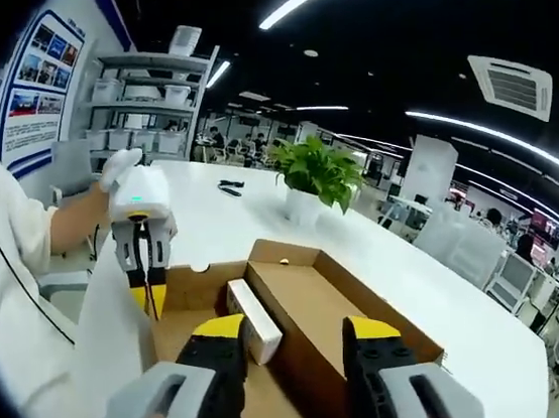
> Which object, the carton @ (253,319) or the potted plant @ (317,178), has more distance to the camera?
potted plant
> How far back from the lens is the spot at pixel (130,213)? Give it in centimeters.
17.9
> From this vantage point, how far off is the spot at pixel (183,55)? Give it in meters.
1.644
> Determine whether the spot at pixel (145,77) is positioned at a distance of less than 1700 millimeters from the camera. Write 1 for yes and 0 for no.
0
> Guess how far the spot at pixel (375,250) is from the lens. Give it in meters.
0.730
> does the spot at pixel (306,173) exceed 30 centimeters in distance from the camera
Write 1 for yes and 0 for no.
1
